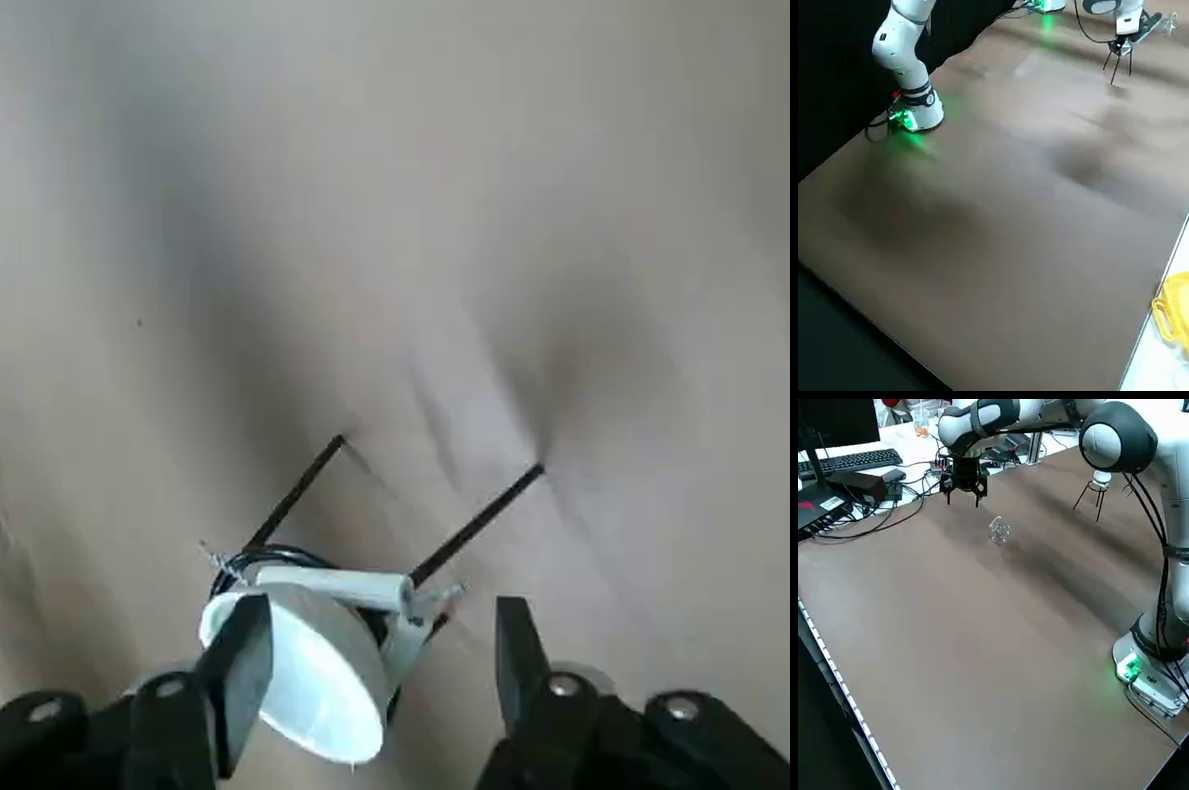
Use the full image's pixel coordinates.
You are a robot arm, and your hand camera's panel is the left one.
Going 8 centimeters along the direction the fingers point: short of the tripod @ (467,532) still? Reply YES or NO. YES
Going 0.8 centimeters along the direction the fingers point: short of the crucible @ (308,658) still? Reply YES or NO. YES
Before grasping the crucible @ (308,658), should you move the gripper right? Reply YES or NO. NO
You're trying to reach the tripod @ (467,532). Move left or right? right
